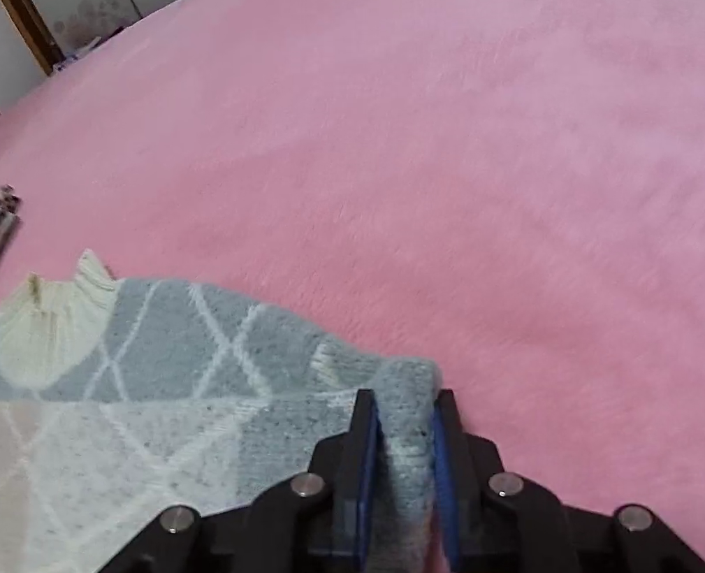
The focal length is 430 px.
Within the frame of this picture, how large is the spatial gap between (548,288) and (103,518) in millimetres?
210

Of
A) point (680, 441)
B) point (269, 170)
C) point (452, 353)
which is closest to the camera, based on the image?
point (680, 441)

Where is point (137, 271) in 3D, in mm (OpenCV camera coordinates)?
(-133, -9, 240)

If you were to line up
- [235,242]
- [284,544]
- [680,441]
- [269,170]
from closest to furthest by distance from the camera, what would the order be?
[284,544] → [680,441] → [235,242] → [269,170]

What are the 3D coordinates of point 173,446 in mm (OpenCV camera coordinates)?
(-74, 64, 156)

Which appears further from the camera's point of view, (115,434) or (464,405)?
(115,434)

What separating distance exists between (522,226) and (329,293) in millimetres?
85

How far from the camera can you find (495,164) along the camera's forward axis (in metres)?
0.189

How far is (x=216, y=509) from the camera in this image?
134 mm

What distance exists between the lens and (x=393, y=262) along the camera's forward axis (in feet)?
0.579

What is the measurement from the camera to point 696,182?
145mm

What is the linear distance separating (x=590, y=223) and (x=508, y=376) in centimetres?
7.4

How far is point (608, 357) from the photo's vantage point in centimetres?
12.4

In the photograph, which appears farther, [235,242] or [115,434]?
[235,242]

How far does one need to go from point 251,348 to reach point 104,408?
0.309ft

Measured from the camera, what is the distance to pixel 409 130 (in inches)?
8.84

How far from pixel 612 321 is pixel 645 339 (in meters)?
0.014

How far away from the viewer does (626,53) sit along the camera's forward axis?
210mm

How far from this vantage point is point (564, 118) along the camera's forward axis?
192 mm

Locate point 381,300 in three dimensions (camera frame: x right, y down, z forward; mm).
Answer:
(11, 6, 168)

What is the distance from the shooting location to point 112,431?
173mm

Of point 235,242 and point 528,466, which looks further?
point 235,242

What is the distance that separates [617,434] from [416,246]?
0.108 meters
